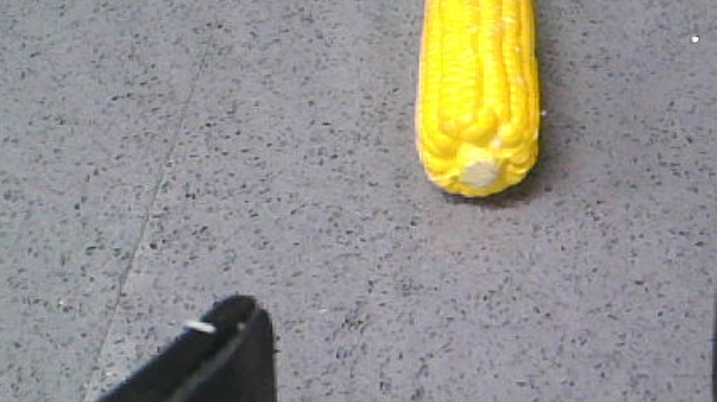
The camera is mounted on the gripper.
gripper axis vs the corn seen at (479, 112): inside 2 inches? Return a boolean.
True

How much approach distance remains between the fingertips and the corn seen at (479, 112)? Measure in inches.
7.1

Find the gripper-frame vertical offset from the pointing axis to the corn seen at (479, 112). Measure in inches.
1.2 down

